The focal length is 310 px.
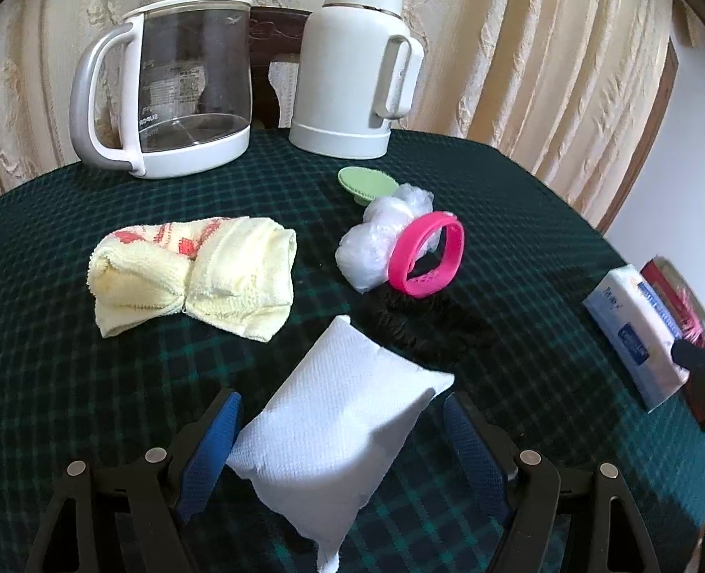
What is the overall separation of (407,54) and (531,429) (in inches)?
12.90

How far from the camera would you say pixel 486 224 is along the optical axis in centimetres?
28.3

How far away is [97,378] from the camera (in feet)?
0.355

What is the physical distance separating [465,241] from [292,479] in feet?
0.740

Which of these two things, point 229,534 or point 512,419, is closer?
point 229,534

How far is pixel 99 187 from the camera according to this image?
0.222 metres

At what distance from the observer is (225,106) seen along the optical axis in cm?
24.5

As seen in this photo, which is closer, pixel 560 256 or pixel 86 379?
pixel 86 379

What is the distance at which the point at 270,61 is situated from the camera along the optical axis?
427mm

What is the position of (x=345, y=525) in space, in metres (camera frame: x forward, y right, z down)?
(0.081, -0.002, 0.081)

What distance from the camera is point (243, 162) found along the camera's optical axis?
28.4 cm

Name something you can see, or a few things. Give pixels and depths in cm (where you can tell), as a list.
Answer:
- white thermos (356,68): 25.8 cm
- glass kettle (167,88)
- white folded cloth (341,421): 10.1 cm
- pink ring (401,252)
- green disc (366,182): 24.7 cm

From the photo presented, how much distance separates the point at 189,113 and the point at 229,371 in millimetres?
238

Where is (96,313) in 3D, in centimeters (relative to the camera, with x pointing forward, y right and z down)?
(11.7, -13.1, 1.1)

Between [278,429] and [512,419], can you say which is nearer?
[278,429]

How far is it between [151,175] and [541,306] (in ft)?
1.189

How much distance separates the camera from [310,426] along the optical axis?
99mm

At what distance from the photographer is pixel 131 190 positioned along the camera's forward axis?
22.4cm
